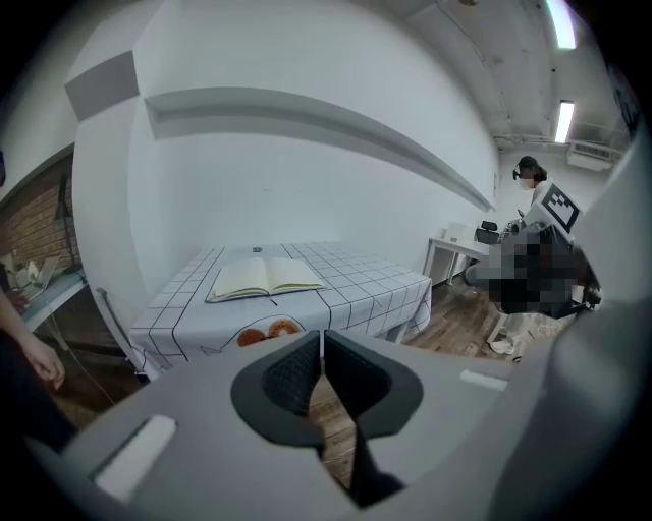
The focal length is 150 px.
(1) Camera-to-point (279, 320) range in metres? No need to be exact. Leave out the unit.
Solution: 0.27
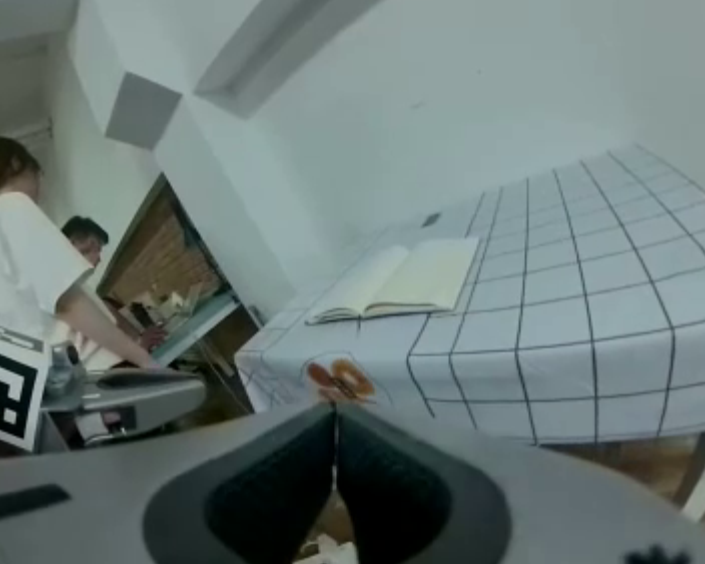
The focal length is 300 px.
(2) Camera-to-point (155, 269) range in metres? No need to be exact. Leave out the unit.
Solution: 2.14
